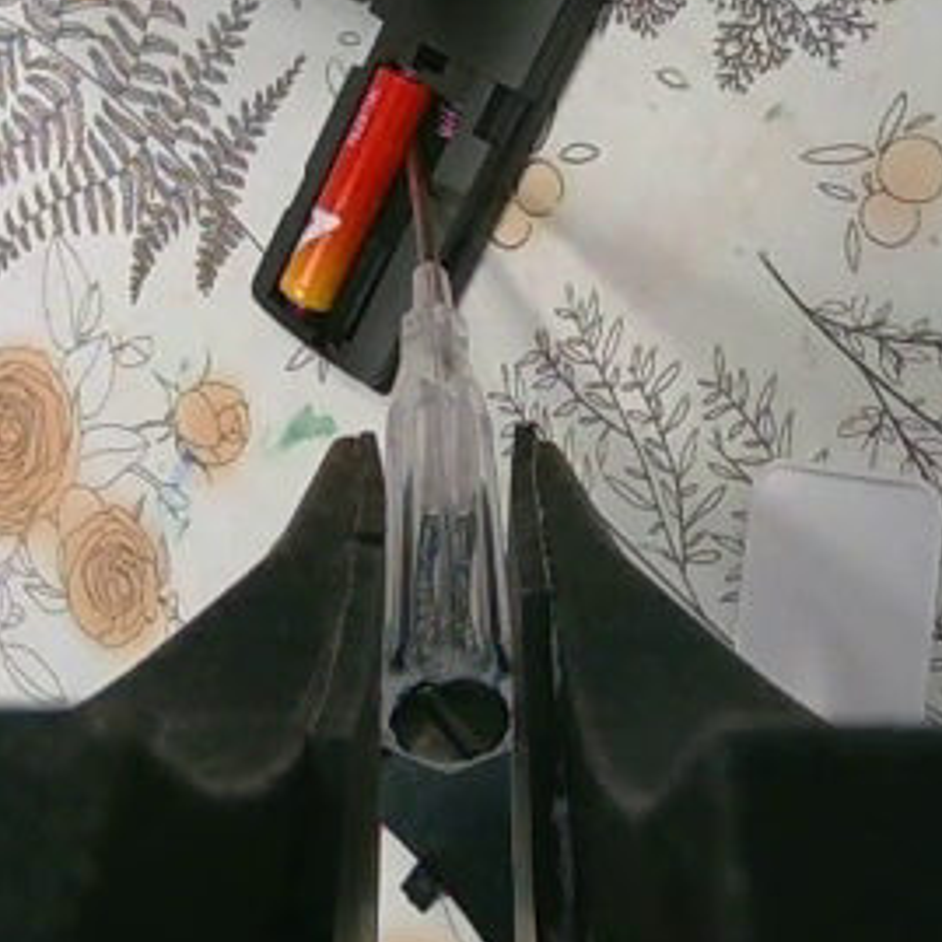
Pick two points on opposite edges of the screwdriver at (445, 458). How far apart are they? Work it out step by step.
True span ≈ 1.2 cm
Edge pixels: (383, 458), (492, 458)
Span in pixels = 492 − 383 = 109 px
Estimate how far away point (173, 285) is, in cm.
27.0
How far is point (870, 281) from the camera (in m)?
0.196
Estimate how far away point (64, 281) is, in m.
0.287
